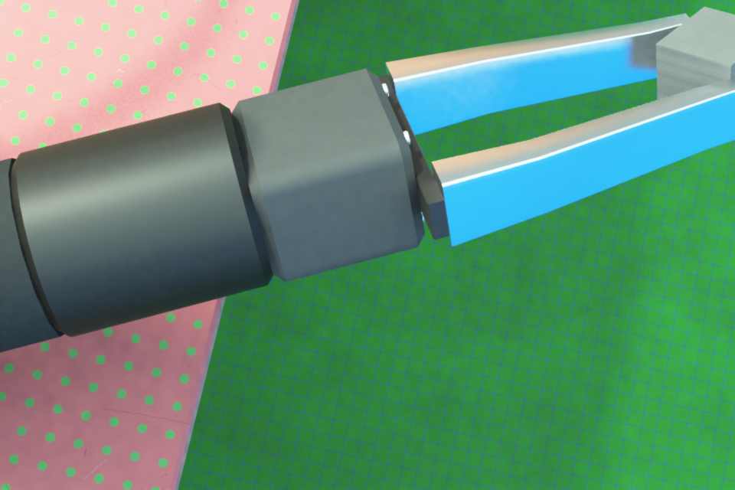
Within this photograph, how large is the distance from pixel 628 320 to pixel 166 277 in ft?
2.729

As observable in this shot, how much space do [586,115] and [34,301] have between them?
0.882 meters

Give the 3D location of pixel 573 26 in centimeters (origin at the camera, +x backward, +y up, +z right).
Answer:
(-124.6, 21.6, 20.4)

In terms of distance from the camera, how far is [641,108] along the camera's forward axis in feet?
1.423

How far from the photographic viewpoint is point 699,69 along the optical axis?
1.470 feet

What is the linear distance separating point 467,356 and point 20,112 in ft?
2.252

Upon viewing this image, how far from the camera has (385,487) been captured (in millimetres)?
1141

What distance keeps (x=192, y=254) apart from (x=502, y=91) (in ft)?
0.459

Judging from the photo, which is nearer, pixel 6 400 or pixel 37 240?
pixel 37 240

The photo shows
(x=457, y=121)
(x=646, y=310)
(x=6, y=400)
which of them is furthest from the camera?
(x=646, y=310)

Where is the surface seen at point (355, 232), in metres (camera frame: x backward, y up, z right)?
(-0.434, 0.004, -0.004)

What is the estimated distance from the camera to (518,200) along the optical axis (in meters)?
0.427

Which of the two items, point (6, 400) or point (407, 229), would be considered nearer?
point (407, 229)

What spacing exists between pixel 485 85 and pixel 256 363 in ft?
2.321

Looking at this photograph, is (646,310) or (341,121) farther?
(646,310)

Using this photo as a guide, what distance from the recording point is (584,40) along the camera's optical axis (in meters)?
0.475

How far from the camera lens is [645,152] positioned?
17.13 inches

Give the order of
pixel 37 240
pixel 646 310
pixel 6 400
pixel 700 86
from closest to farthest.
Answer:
1. pixel 37 240
2. pixel 700 86
3. pixel 6 400
4. pixel 646 310

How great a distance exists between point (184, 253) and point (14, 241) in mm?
55

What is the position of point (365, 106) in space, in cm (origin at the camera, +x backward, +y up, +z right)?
(-44.2, 4.8, -0.1)

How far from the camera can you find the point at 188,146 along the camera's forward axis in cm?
42.3

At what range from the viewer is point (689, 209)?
1.220 metres

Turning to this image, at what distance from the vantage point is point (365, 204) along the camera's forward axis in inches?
16.85
